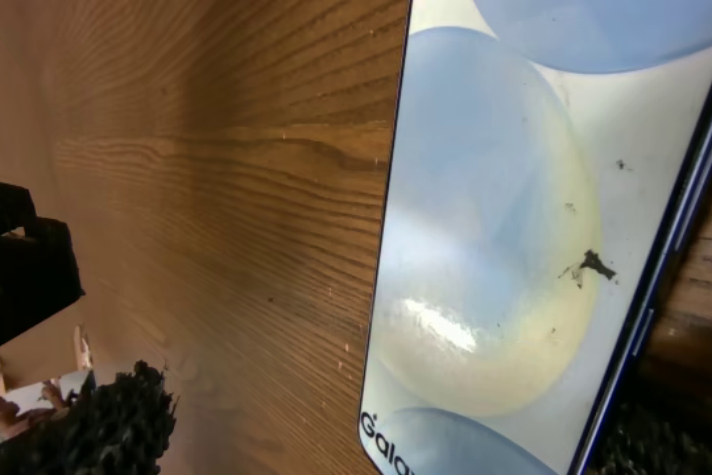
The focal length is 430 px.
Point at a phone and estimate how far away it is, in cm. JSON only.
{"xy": [566, 93], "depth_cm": 8.4}
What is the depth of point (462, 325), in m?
0.114
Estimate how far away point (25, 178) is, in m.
0.682
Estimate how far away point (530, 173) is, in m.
0.092
